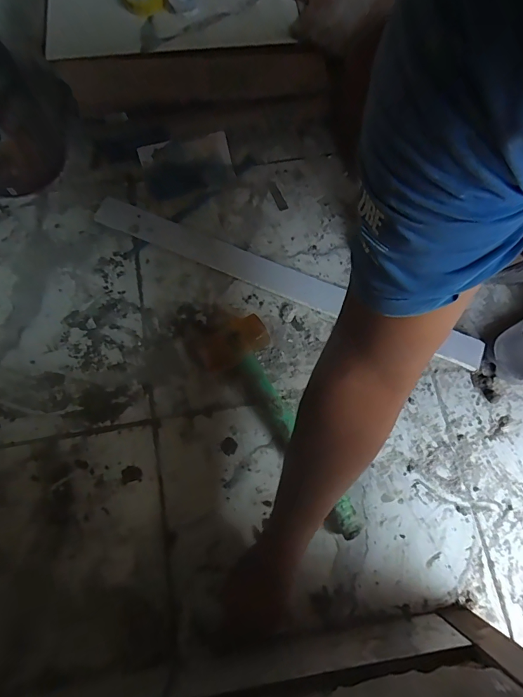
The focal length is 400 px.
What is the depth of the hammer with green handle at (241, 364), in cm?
52.1
